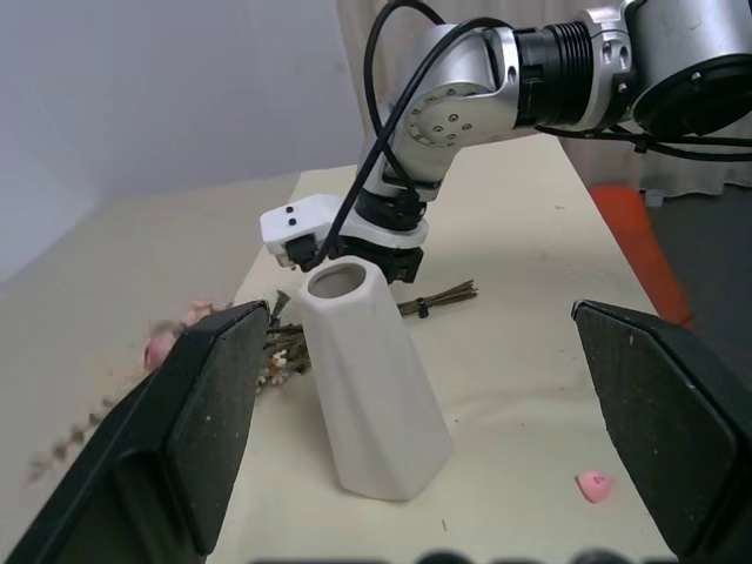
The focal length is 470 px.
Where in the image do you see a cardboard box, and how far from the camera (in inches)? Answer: No cardboard box visible
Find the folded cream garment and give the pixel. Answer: No folded cream garment visible
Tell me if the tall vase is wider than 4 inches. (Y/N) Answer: N
